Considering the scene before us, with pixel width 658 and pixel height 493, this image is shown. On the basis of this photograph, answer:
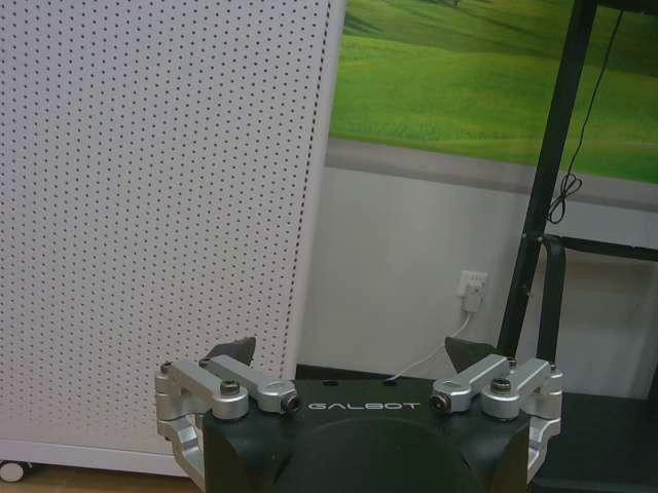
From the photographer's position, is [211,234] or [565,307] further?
[565,307]

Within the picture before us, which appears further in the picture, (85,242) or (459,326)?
(459,326)

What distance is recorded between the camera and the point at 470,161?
3.954ft

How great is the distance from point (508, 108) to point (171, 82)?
95.6 cm

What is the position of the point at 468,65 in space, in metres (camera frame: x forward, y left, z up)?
(1.157, -0.399, 0.540)

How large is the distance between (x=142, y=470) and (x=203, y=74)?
733 mm

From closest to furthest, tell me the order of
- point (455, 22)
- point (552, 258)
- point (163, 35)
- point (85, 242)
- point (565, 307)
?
point (163, 35), point (85, 242), point (552, 258), point (455, 22), point (565, 307)

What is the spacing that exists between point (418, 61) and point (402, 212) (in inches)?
17.10

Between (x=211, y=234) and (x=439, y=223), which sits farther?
(x=439, y=223)

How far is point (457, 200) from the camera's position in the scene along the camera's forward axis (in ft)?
4.02

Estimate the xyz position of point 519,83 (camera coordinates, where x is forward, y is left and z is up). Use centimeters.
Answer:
(116.9, -55.3, 49.2)

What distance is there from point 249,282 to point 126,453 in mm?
411

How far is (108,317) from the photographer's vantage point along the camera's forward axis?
713 millimetres

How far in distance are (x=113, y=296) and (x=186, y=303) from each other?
128 millimetres

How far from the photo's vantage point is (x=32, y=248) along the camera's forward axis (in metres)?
0.69

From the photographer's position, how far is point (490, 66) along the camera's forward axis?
1158 mm

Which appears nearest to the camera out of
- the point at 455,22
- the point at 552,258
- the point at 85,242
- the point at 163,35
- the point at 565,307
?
the point at 163,35

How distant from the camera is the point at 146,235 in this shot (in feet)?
2.26

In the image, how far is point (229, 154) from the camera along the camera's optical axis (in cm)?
67.1

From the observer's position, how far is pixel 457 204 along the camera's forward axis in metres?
1.23

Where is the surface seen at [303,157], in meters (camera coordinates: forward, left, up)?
(0.678, 0.044, 0.159)

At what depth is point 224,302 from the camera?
714 mm

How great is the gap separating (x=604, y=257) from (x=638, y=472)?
2.006ft
